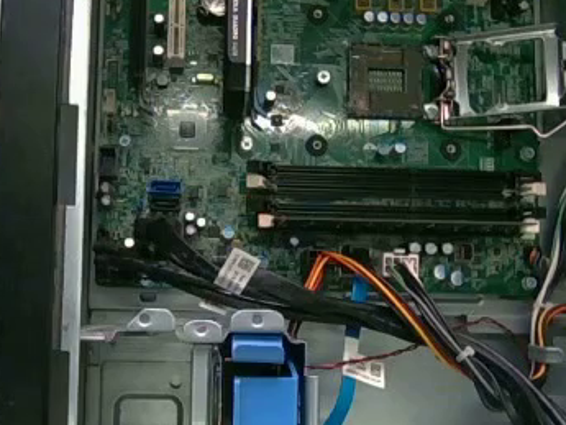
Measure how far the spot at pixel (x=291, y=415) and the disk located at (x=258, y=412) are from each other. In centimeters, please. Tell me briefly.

1.1 centimeters

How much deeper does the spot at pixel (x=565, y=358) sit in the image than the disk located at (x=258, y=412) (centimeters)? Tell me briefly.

Estimated 12.5 centimeters.

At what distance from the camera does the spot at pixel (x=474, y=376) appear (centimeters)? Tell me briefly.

Close to 29.9 centimeters.

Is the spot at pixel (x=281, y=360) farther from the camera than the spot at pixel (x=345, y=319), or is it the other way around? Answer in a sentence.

The spot at pixel (x=345, y=319) is further away.

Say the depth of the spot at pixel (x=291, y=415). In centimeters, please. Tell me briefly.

20.7 centimeters or so.

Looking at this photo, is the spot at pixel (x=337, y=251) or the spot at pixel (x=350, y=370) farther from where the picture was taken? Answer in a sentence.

That's the spot at pixel (x=337, y=251).

